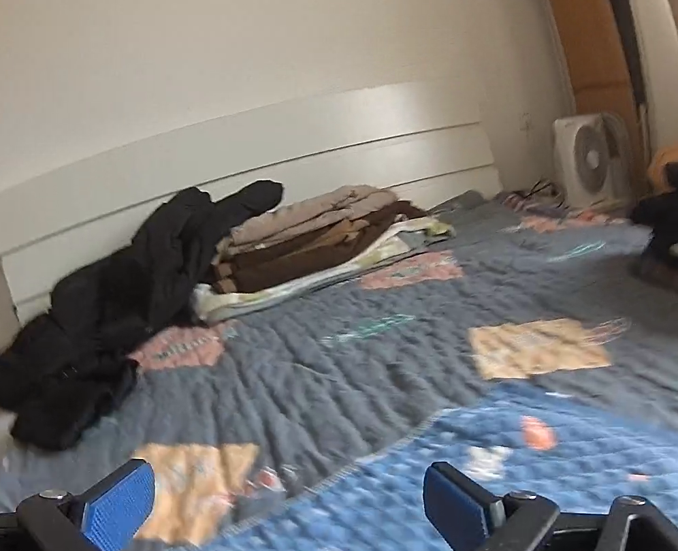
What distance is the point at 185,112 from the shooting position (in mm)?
1532

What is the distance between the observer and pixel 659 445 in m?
0.43

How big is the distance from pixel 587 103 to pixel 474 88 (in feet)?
1.61

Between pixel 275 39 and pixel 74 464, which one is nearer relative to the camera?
pixel 74 464

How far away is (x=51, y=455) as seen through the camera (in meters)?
0.67

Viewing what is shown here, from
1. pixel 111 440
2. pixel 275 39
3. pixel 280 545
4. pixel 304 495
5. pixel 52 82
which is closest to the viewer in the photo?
pixel 280 545

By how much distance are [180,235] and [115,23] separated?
0.87m

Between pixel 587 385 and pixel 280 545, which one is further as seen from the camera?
pixel 587 385

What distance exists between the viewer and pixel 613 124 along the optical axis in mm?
1699

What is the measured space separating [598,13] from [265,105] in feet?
4.41

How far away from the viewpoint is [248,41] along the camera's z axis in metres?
1.56

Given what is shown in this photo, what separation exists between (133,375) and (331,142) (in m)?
1.05

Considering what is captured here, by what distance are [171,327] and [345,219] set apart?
1.682ft

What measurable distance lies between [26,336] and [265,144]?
919mm

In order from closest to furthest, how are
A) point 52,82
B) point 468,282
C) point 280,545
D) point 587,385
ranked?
1. point 280,545
2. point 587,385
3. point 468,282
4. point 52,82

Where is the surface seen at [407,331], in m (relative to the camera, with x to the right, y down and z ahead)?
(0.117, 0.094, 0.864)

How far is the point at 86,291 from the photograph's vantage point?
1151mm

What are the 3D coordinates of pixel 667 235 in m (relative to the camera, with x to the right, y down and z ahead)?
(0.596, -0.091, 0.784)

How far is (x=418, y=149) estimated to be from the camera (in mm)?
1737

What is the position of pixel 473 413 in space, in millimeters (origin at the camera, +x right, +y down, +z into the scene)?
(162, 159, 576)

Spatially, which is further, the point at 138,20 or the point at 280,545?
the point at 138,20

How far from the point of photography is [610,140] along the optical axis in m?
1.72

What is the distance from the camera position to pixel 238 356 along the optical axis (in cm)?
91.3
